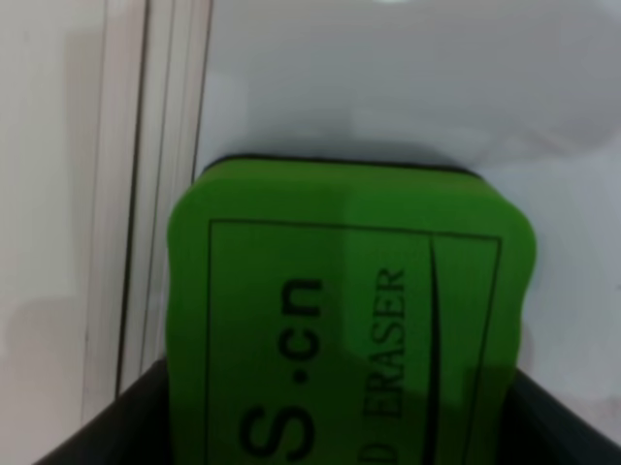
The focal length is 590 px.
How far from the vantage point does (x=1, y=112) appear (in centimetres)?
11.5

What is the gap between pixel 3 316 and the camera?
0.427ft

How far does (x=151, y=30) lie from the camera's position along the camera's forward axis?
0.360ft

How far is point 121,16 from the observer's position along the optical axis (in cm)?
10.9

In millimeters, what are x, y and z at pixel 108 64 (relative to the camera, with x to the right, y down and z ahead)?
(-39, -32, 112)

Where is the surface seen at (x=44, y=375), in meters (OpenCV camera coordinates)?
(-0.062, 0.032, 0.136)

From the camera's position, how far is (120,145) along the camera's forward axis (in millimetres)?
117

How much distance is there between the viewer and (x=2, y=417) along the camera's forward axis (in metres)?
0.139

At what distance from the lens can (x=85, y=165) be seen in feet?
0.389

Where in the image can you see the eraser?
(350, 310)

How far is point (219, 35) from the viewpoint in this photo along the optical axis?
0.362 feet
